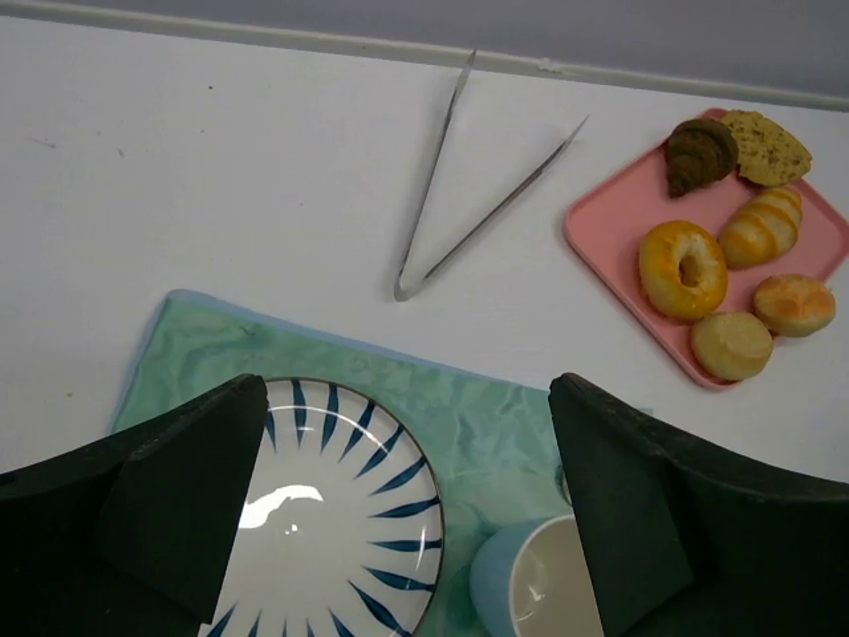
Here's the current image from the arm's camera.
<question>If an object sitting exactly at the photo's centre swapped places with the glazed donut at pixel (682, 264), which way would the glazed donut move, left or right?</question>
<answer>left</answer>
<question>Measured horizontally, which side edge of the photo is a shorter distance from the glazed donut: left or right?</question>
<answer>right</answer>
